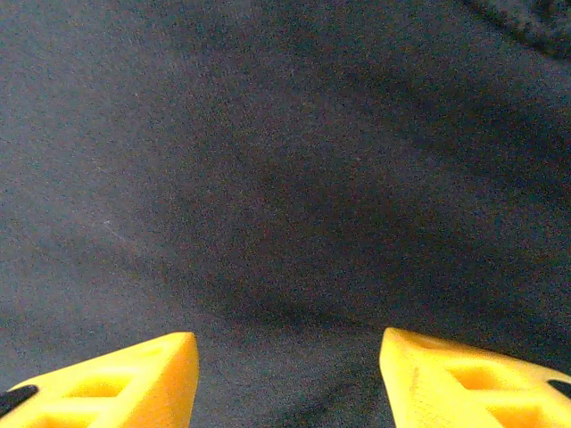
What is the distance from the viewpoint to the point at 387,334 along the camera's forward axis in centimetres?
8.9

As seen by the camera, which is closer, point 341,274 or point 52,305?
point 341,274

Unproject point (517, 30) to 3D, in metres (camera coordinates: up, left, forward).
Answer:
(0.041, -0.052, 0.077)

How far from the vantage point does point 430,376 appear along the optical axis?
0.215 feet

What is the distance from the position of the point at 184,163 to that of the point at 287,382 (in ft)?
0.242

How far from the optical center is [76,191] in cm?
11.6

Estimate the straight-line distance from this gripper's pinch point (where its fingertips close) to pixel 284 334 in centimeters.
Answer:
1.4

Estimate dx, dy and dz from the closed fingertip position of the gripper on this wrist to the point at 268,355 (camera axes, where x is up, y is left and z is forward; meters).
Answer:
(-0.008, 0.007, 0.015)

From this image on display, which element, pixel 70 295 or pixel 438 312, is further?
pixel 70 295

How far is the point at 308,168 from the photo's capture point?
0.315 ft

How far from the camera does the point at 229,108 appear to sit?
3.93 inches

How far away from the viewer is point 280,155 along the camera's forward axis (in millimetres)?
97

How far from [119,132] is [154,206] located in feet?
0.091

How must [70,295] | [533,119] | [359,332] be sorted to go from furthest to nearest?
[70,295] > [359,332] > [533,119]

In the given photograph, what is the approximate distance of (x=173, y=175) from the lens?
0.352 feet

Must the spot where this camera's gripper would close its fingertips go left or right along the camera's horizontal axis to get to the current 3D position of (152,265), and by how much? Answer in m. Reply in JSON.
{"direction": "left", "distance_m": 0.044}

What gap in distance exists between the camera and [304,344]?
0.339 ft

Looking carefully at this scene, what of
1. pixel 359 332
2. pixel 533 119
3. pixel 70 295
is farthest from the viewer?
pixel 70 295

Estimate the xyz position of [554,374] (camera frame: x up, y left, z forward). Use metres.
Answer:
(-0.030, -0.050, 0.065)

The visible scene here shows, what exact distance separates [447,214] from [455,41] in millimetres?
41

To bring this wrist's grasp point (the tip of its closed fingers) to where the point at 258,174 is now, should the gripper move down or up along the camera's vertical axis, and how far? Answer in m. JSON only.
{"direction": "up", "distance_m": 0.047}

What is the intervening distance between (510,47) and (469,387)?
0.076m

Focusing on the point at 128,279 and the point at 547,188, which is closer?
the point at 547,188

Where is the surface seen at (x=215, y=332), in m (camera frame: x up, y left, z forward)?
(-0.038, 0.023, 0.112)

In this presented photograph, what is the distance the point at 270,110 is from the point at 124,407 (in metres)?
0.076

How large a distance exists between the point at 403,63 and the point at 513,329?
7.2cm

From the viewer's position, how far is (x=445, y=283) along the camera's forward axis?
0.295ft
